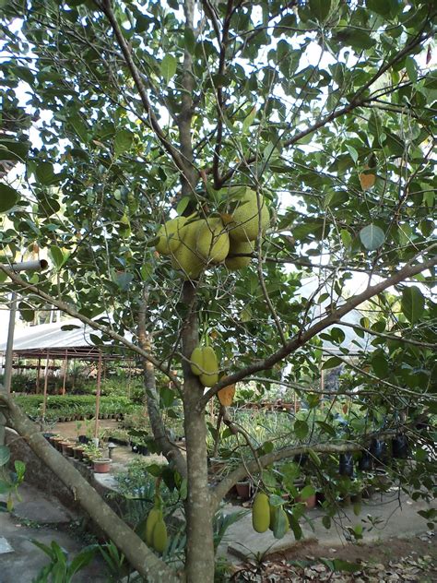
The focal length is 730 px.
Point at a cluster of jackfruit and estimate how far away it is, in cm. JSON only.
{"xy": [214, 237], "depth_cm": 386.2}
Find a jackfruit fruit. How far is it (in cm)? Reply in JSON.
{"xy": [188, 251], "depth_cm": 415.0}
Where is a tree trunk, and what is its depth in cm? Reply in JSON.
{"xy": [196, 464], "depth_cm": 423.6}
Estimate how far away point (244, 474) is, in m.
4.362
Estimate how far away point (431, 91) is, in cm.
393.6
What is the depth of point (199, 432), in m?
4.323
